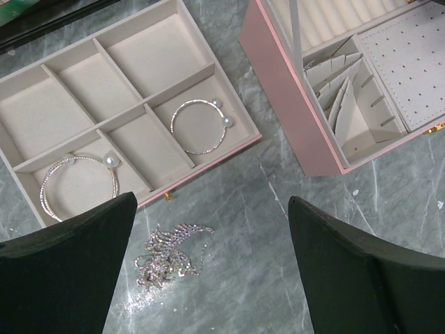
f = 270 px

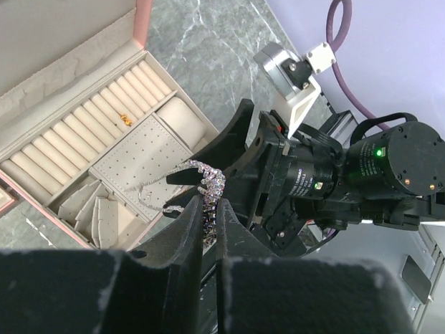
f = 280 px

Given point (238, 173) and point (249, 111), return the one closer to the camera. Point (238, 173)
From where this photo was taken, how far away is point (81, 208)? 13.1 inches
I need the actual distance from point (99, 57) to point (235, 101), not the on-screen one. 10.5 inches
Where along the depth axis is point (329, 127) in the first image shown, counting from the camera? 8.5 inches
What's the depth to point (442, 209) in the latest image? 10.9 inches
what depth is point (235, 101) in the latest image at 21.1 inches
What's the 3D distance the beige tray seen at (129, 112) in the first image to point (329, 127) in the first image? 7.2 inches
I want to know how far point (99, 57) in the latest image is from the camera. 12.9 inches
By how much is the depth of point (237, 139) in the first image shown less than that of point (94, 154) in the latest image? 1.9 inches
